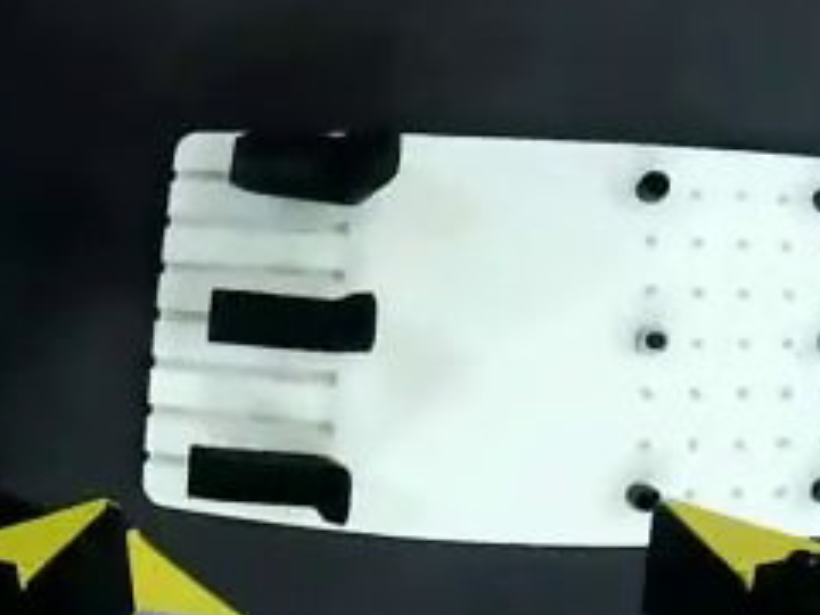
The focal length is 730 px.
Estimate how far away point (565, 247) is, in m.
0.276
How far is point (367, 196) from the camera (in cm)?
26.6
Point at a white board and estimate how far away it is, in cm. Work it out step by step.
Pixel: (503, 411)
Endpoints: (501, 540), (518, 140)
Span in the image = sqrt((518 - 501)^2 + (540 - 140)^2) = 400 px
Physical span ≈ 15.7 cm
Depth = focal length * physical span / span in the image = 730 * 15.7 / 400 = 28.7 cm
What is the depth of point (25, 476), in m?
0.289
